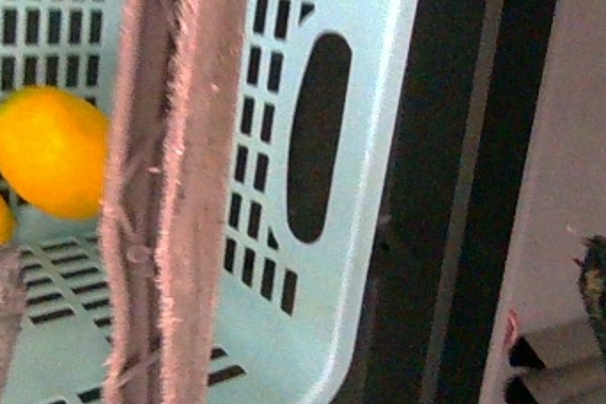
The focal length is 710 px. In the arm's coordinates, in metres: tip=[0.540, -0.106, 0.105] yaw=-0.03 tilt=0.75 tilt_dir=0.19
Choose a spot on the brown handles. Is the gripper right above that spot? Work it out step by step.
Brown handles: at (183, 140)
Spot straight below the gripper: (191, 185)
Error right in the image ≈ -0.002 m
Error up in the image ≈ 0.009 m
Image right, in the arm's axes = (cos(yaw), sin(yaw)) = (cos(-0.03), sin(-0.03)) = (1.000, -0.030)
Image up, in the arm's axes = (-sin(yaw), cos(yaw)) = (0.030, 1.000)
Move = error right × image right + error up × image up = -0.002 × (1.000, -0.030) + 0.009 × (0.030, 1.000) = (-0.002, 0.009) m
Target = tip + move = (0.540, -0.106) + (-0.002, 0.009) = (0.538, -0.097) m
Distance to move = √((-0.002)² + 0.009²) = 0.009 m
Lined up (within 0.02 m)? 0.009 < 0.02, so yes
